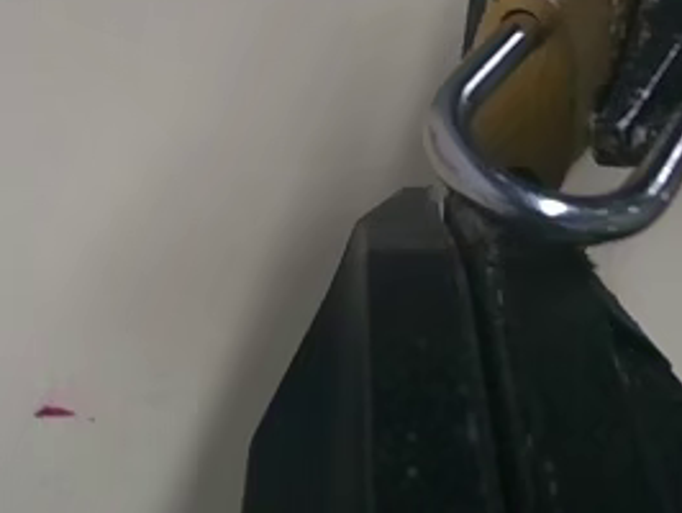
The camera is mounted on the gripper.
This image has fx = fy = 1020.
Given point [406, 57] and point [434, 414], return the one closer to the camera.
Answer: Point [434, 414] sits closer.
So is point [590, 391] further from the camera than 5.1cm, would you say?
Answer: yes
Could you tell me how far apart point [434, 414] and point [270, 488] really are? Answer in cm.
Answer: Around 1.2cm.
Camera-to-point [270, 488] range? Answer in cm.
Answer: The camera is 6.7cm from point [270, 488].
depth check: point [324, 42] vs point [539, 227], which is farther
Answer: Point [324, 42], by depth.
